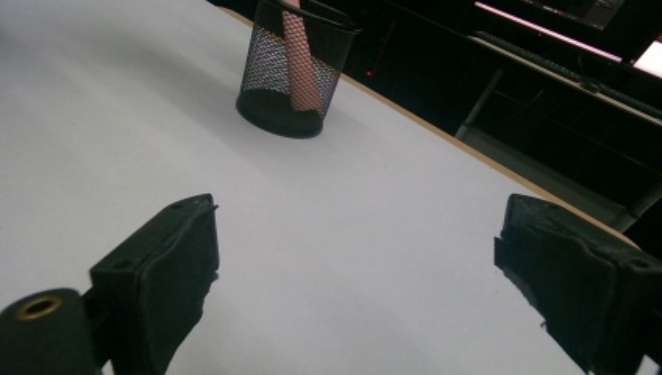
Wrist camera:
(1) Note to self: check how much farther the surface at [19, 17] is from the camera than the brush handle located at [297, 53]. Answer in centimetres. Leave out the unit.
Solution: 4.1
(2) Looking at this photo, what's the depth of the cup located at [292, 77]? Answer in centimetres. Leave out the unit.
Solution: 26.4
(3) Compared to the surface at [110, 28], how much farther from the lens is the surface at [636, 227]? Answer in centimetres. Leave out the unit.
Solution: 107.1
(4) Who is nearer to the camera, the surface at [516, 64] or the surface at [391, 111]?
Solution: surface at [391, 111]
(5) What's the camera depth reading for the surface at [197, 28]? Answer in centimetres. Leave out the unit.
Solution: 44.8
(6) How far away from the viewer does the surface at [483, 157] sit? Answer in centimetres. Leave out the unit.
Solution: 49.7
